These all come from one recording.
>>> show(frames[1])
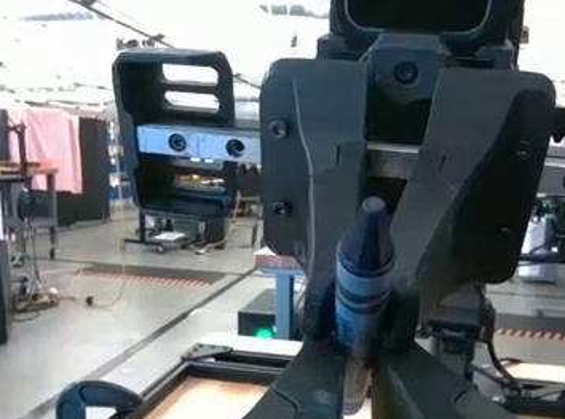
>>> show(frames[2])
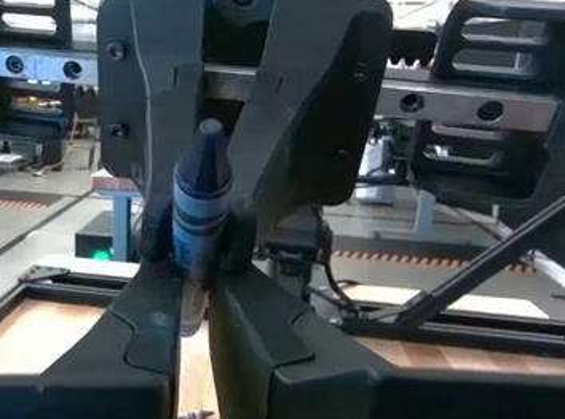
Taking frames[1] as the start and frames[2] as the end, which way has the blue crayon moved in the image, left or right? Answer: left
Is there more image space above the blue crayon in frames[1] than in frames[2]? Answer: yes
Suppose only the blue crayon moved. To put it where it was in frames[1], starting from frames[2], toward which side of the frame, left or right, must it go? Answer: right
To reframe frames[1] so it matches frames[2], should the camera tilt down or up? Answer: down
